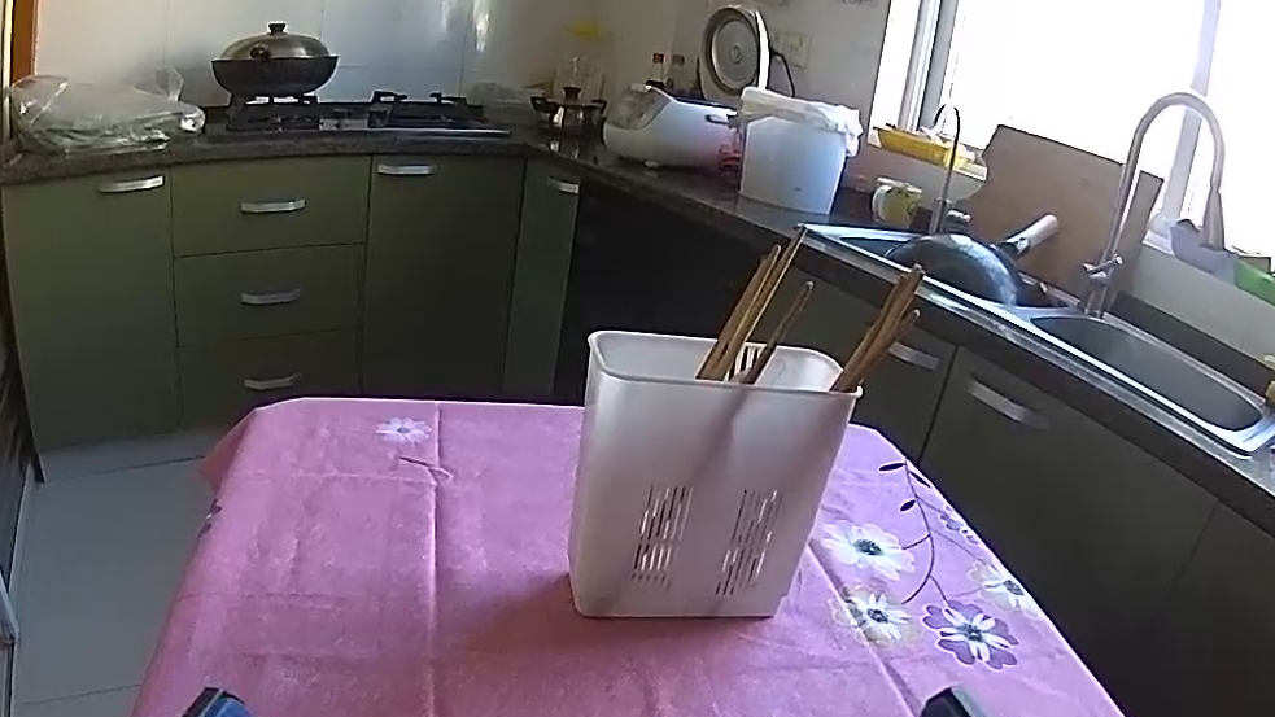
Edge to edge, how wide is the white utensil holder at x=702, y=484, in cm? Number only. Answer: 14.0
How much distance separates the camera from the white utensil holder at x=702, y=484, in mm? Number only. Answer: 427
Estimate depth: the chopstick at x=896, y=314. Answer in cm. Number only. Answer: 39.2
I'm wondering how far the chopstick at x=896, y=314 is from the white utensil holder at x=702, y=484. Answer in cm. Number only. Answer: 14.0
